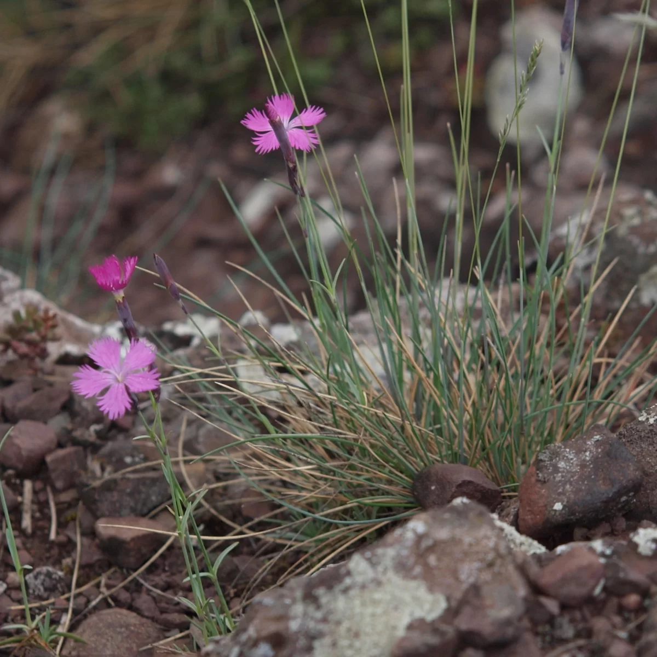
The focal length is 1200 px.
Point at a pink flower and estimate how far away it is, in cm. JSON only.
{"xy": [116, 374], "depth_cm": 38.3}
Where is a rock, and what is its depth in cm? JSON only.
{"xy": [578, 483], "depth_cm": 40.0}
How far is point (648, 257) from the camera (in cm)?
57.3
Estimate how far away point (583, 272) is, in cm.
59.5
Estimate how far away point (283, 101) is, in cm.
41.5
